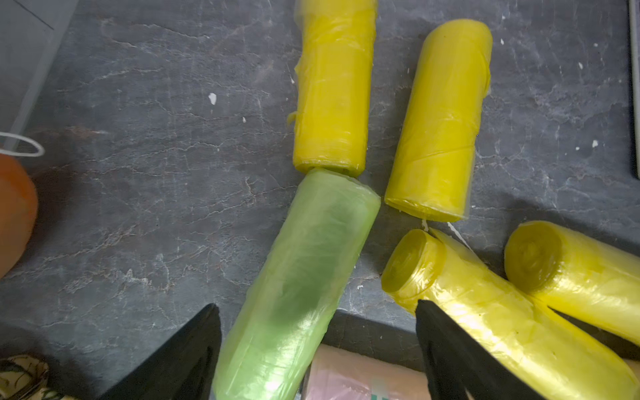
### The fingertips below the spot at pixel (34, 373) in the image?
No

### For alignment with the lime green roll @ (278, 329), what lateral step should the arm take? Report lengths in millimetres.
Left: 23 millimetres

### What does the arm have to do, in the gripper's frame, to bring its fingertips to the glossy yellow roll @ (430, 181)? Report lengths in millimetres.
Right: 70 millimetres, up: 30 millimetres, forward: 67 millimetres

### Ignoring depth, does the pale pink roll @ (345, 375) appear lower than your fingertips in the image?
Yes

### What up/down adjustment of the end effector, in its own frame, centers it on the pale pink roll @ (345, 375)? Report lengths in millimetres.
Down: 59 millimetres

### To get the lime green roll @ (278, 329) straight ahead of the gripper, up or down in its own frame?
Down

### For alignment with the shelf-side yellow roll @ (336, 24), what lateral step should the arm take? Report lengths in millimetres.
Right: 12 millimetres

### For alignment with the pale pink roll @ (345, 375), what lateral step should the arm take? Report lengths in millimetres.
Right: 15 millimetres

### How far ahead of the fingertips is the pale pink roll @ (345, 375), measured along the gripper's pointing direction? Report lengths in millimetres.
Roughly 8 millimetres

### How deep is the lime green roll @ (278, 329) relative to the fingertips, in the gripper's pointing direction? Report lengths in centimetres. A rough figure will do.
Roughly 2 centimetres

